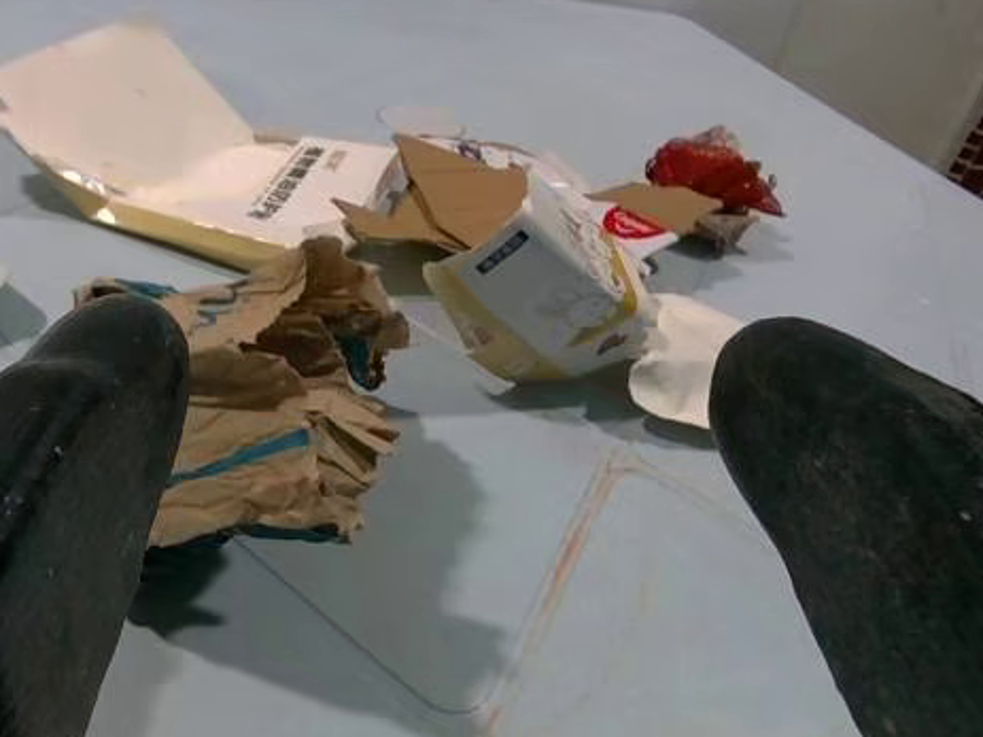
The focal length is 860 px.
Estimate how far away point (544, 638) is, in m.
0.194
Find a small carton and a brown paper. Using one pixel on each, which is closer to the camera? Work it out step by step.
Small carton: pixel (105, 107), depth: about 33.6 cm
Brown paper: pixel (285, 444), depth: about 14.8 cm
Comparison: 14.8 < 33.6
Closer to the camera: brown paper
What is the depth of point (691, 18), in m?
0.905
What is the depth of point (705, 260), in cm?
38.6
